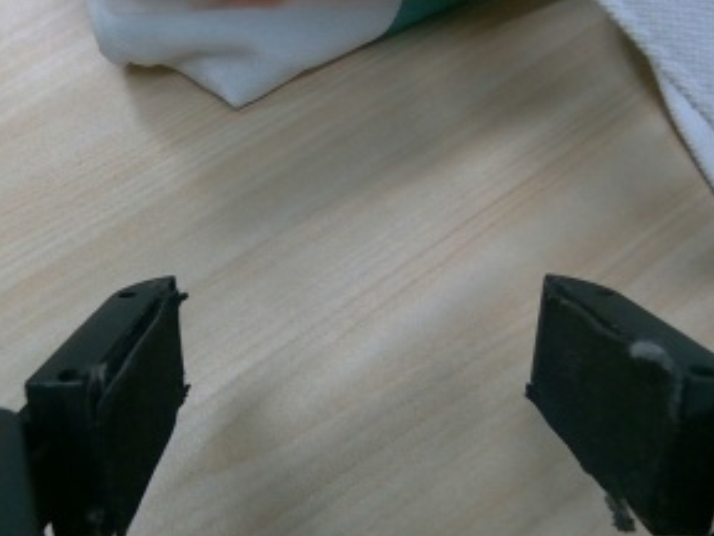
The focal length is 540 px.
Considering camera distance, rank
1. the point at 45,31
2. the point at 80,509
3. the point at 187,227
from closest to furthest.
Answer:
the point at 80,509 → the point at 187,227 → the point at 45,31

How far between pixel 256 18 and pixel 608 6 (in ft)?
0.297

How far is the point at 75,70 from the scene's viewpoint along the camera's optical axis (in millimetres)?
166

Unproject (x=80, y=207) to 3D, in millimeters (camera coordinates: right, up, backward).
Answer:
(-77, 17, -145)

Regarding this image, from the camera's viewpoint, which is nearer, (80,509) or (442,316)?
(80,509)

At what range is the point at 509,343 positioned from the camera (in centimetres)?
13.0

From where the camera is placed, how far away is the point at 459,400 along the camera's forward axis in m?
0.125

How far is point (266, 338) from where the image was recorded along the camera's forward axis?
0.130 m

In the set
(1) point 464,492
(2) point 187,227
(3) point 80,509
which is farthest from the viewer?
(2) point 187,227

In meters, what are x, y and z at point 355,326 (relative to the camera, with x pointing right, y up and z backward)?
(-0.001, -0.014, -0.132)

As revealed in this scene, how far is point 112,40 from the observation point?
148 millimetres

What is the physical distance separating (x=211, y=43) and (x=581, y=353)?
0.127 meters

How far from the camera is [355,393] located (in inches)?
4.93

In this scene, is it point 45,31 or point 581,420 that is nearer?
point 581,420

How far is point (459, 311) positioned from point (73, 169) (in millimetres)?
115

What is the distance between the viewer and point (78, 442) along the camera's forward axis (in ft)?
0.215

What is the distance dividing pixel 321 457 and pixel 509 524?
42 millimetres

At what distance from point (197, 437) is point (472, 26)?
0.480ft

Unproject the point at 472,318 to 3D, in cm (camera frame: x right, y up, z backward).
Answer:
(2.8, -1.2, -13.3)

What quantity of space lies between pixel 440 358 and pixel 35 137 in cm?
13.4

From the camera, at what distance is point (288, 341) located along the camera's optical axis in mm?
130

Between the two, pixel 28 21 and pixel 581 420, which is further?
pixel 28 21

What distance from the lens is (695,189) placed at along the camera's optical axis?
0.487 ft
